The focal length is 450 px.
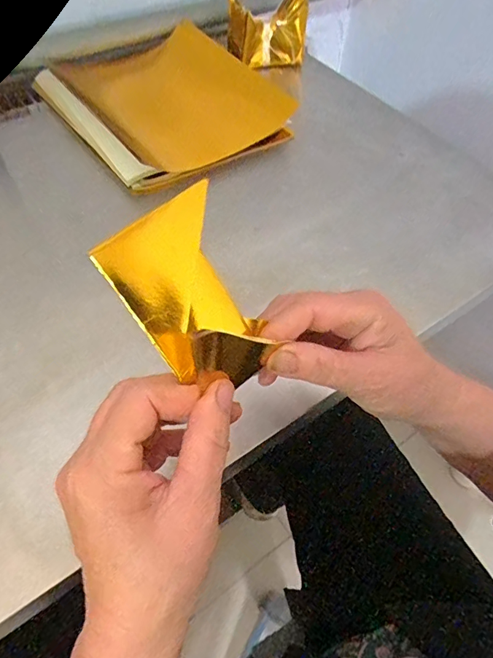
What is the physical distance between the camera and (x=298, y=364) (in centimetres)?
24.1

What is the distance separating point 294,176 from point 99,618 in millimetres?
442

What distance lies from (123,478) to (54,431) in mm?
157

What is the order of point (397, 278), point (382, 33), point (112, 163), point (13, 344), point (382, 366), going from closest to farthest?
point (382, 366) → point (13, 344) → point (397, 278) → point (112, 163) → point (382, 33)

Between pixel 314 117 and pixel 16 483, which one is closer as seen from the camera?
pixel 16 483

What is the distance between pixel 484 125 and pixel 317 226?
55.7 centimetres

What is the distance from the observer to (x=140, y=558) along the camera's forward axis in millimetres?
185

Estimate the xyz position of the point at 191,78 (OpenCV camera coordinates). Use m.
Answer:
(-0.069, -0.311, 0.562)

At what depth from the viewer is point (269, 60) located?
618 millimetres

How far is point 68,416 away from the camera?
32.9cm

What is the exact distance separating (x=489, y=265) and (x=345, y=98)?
30.6 centimetres

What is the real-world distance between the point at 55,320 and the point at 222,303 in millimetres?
191

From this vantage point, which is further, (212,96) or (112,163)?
(212,96)

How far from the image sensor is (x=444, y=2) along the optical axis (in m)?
0.69

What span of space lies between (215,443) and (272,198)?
33.0cm

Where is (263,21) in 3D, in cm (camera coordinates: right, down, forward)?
(2.2, -41.2, 60.6)

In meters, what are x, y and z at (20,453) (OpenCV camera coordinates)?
(-0.157, 0.086, 0.312)

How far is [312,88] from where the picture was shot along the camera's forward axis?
0.61 metres

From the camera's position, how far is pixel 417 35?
2.563 feet

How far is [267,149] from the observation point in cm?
52.3

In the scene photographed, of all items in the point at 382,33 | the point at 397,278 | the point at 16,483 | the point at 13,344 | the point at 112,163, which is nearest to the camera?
the point at 16,483

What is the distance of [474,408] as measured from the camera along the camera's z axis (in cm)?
28.0

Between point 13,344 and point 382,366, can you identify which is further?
point 13,344
